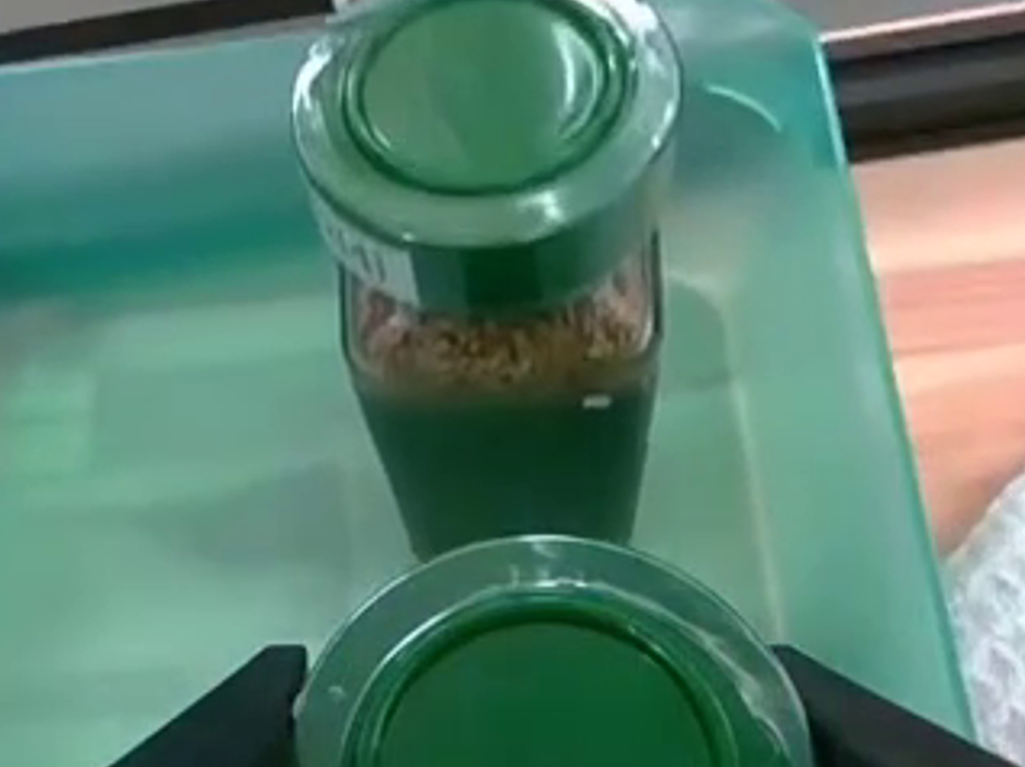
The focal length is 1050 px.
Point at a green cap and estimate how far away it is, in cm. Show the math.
Location: (488, 78)
Opposite edges: (313, 189), (678, 81)
Apparent size = √((678 − 313)² + (189 − 81)²) = 381 px
True size ≈ 4.3 cm
Depth = focal length × true size / apparent size = 1050 × 4.3 / 381 = 11.9 cm
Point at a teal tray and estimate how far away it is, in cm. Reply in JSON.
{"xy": [24, 494], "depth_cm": 23.1}
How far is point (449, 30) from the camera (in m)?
0.12
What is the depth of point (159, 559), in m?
0.22
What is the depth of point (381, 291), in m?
0.13
